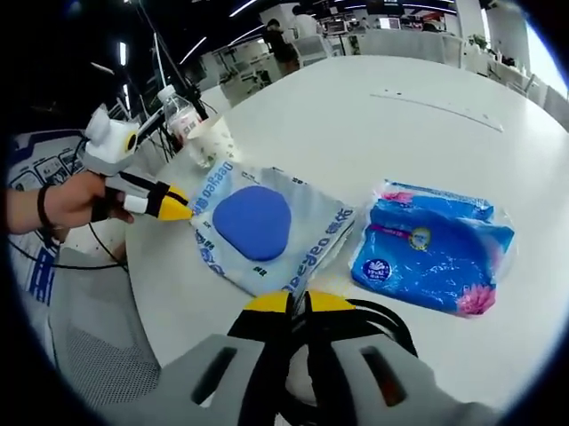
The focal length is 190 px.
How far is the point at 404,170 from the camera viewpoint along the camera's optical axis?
0.580ft

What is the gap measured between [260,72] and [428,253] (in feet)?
15.29

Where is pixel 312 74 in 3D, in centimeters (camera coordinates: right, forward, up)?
(7.1, 55.1, 48.0)

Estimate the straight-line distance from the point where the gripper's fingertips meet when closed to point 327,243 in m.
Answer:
0.04

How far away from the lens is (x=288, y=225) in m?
0.17

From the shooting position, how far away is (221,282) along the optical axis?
16.6cm

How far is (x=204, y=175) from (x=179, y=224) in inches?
4.19

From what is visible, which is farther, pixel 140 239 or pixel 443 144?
pixel 140 239

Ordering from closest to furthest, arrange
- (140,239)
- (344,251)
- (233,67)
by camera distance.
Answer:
(344,251), (140,239), (233,67)

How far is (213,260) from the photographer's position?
0.594 ft

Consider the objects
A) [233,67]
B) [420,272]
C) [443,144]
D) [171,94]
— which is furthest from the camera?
[233,67]

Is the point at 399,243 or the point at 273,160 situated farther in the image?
the point at 273,160

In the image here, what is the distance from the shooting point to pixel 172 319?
0.15 meters

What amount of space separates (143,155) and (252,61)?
3570 millimetres

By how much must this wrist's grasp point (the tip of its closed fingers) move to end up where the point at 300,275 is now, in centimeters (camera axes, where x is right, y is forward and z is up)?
(-0.5, 1.3, 0.2)

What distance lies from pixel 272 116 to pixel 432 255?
0.39 metres

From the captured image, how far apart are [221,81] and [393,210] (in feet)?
17.95

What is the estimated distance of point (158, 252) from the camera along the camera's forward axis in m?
0.23

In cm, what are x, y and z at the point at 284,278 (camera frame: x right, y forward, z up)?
(-0.6, 14.5, -5.7)

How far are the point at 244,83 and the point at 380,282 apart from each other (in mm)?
4880

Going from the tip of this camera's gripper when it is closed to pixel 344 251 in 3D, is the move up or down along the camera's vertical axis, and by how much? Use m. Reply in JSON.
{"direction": "up", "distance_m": 0.019}

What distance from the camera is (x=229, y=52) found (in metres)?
3.59

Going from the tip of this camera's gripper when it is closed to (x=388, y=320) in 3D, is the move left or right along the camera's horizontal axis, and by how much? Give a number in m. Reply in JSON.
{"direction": "right", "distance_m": 0.053}

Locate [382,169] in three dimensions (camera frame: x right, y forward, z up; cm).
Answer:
(9.9, 18.8, 4.2)

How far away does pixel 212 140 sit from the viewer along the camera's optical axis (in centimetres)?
24.1

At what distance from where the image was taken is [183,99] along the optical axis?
9.67 inches
